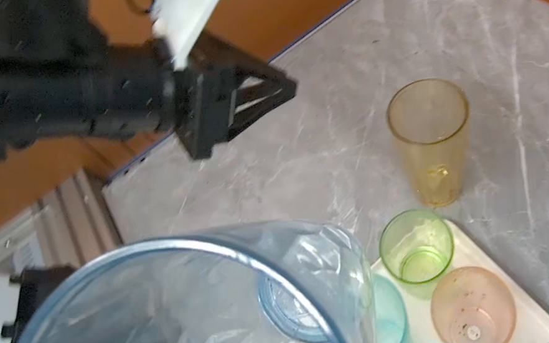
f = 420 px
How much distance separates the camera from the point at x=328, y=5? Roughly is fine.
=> 0.82 meters
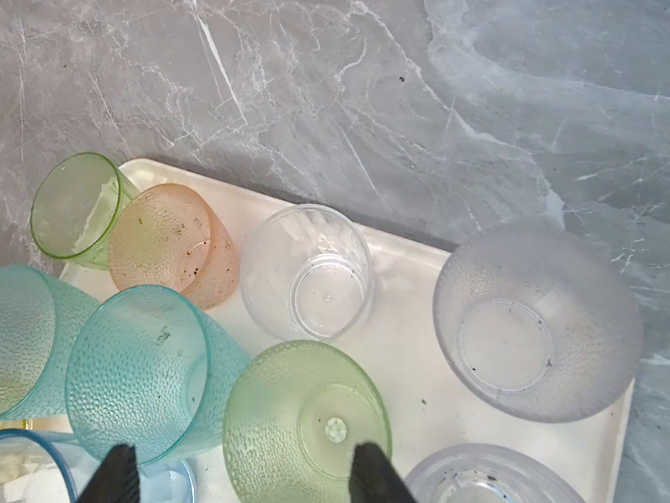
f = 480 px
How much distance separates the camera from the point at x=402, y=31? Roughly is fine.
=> 0.39 meters
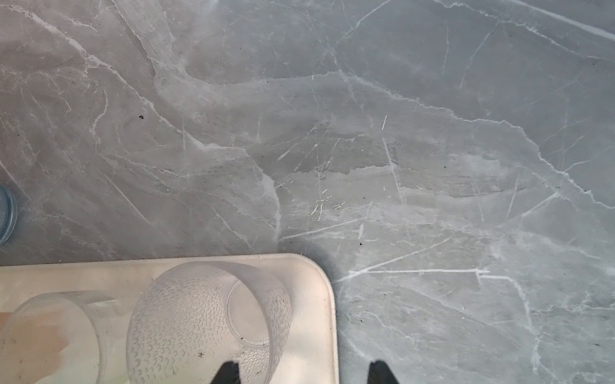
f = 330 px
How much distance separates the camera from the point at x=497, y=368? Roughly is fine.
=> 0.23 meters
